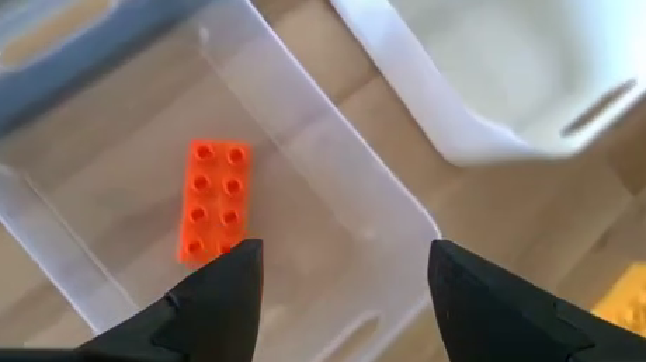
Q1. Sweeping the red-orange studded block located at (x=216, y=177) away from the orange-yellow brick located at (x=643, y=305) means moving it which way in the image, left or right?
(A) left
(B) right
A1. A

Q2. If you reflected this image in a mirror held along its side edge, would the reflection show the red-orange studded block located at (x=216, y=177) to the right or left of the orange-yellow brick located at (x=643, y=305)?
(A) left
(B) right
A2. B

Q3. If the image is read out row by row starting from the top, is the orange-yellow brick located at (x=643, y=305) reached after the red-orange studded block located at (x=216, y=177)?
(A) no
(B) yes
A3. B

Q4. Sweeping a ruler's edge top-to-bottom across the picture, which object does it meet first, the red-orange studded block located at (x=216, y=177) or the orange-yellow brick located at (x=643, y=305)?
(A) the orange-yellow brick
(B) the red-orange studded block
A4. B

